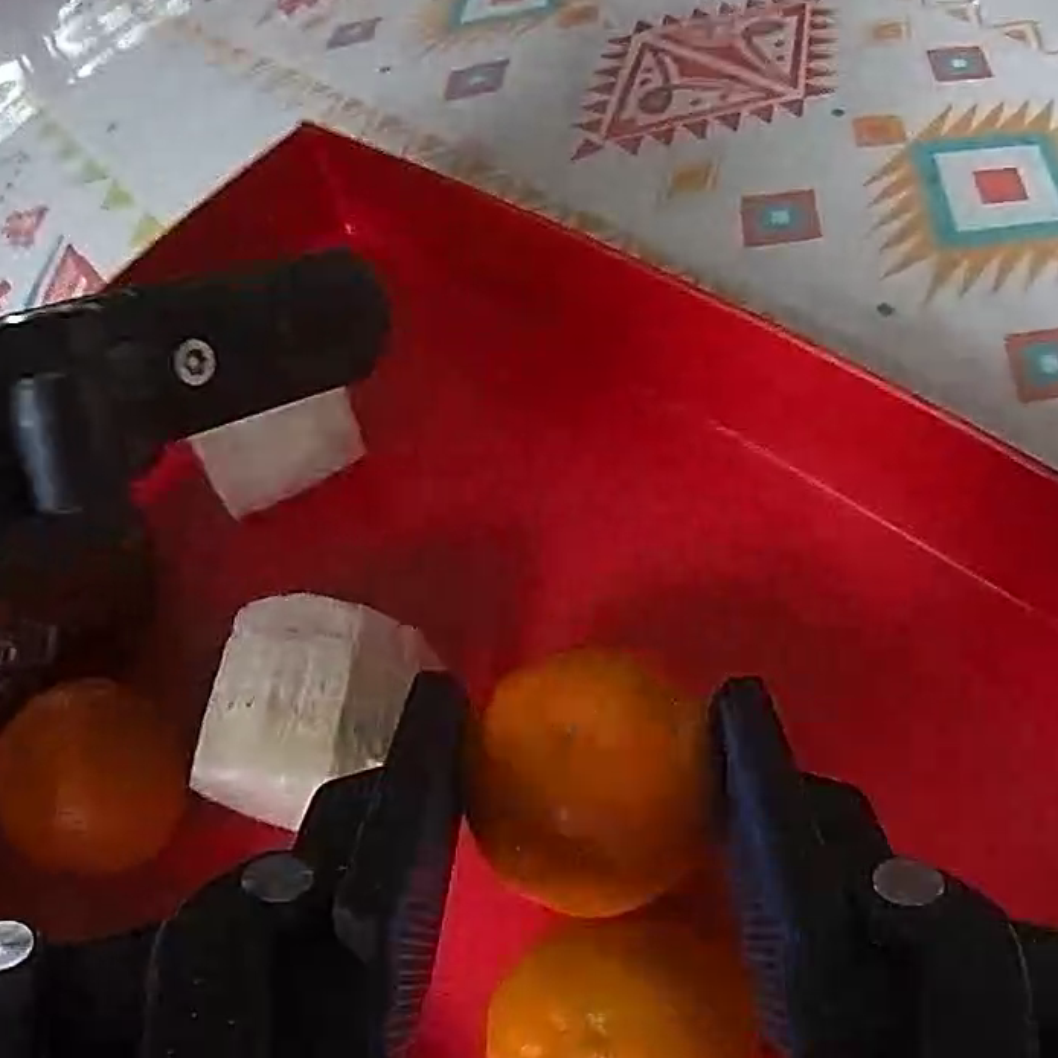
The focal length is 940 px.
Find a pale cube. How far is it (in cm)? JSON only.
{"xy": [276, 452], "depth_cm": 16.7}
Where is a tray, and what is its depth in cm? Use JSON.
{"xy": [901, 566], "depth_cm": 15.1}
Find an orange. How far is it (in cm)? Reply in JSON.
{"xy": [589, 787], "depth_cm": 10.6}
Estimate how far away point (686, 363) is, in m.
0.164
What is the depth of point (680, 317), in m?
0.156
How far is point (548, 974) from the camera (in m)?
0.100
